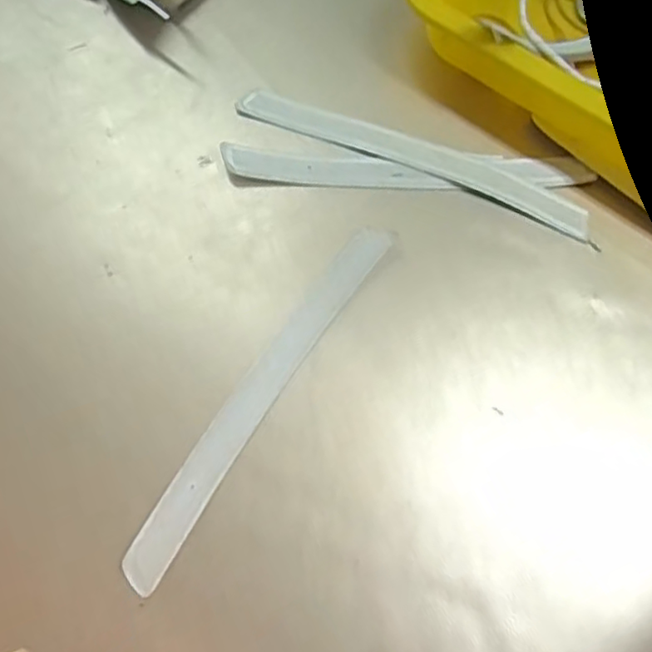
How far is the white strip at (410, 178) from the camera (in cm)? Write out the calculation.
Opposite edges: (224, 162), (595, 180)
Physical size ≈ 19.2 cm
Size in the image = √((595 − 224)² + (180 − 162)²) = 371 px
Focal length ≈ 620 px
Distance = focal length × physical size ÷ size in the image = 620 × 19.2 ÷ 371 = 32.1 cm
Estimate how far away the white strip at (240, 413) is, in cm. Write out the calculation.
Opposite edges: (372, 230), (129, 584)
Physical size ≈ 19.6 cm
Size in the image = √((372 − 129)² + (584 − 230)²) = 429 px
Distance = focal length × physical size ÷ size in the image = 620 × 19.6 ÷ 429 = 28.3 cm
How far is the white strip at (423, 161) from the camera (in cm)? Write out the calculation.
Opposite edges: (249, 92), (588, 221)
Physical size ≈ 19.1 cm
Size in the image = √((588 − 249)² + (221 − 92)²) = 363 px
Distance = focal length × physical size ÷ size in the image = 620 × 19.1 ÷ 363 = 32.6 cm
